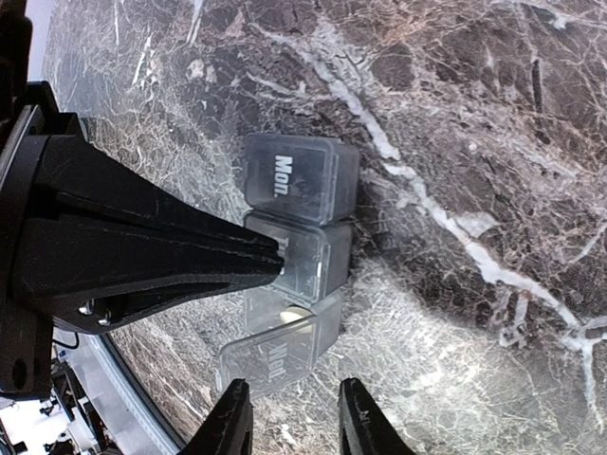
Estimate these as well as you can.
In terms of depth, which comes first from the camera: the point at (425, 308) or the point at (529, 104)?
=> the point at (529, 104)
Which object has the greater depth, the point at (64, 399) or the point at (542, 27)?
=> the point at (64, 399)
Less than 6.6 centimeters from the camera: is that where the point at (419, 364) is? Write 1 for yes and 0 for no.
=> 0
By how much does the camera's distance to the point at (115, 383) exceed its distance to the point at (371, 417)?
=> approx. 31.8 centimeters
Distance from the point at (529, 104) to the point at (371, 417)?
=> approx. 9.9 centimeters
